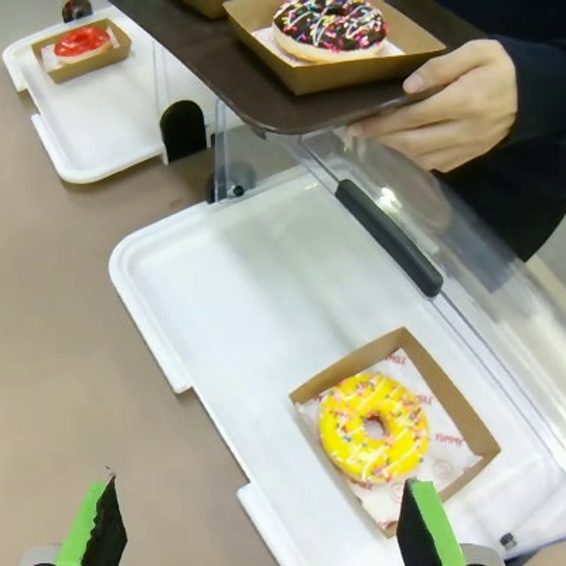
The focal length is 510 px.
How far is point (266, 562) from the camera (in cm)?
38.9
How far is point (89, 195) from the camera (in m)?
0.569
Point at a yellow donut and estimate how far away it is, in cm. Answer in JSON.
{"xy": [364, 396], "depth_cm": 41.1}
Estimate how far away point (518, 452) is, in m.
0.422
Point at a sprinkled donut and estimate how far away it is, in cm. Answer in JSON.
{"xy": [323, 31], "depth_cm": 32.6}
